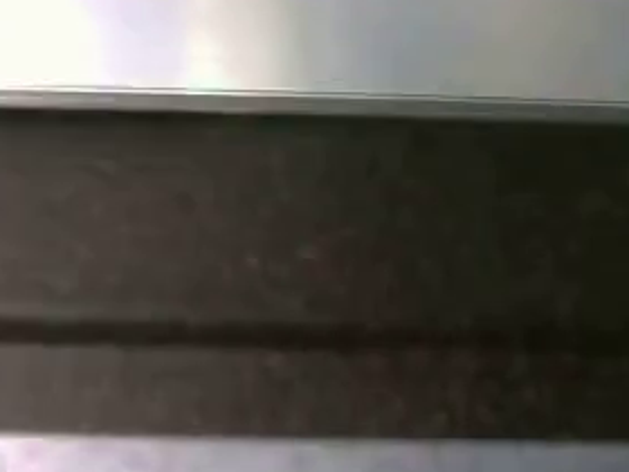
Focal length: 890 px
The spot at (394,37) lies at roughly 22.0cm from the camera.
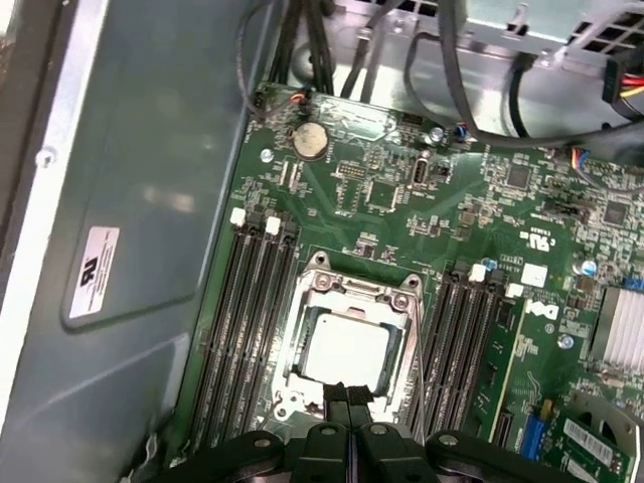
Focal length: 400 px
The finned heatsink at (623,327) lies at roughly 21.6cm from the camera.
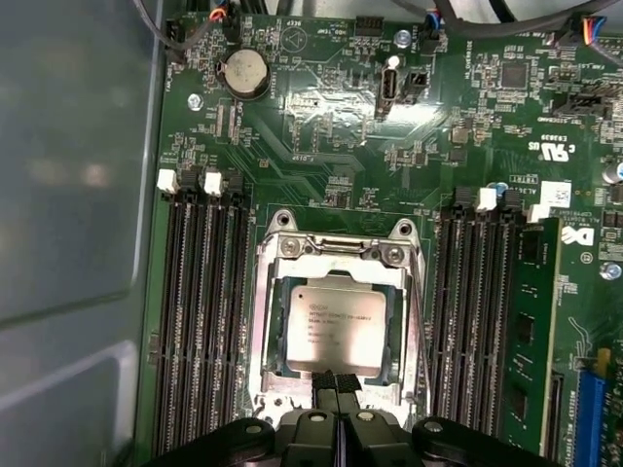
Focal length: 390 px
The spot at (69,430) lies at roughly 14.3cm from the camera.
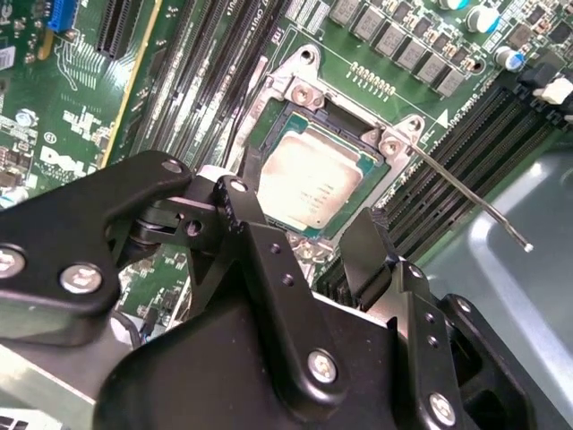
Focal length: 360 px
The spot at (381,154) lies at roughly 16.1cm from the camera.
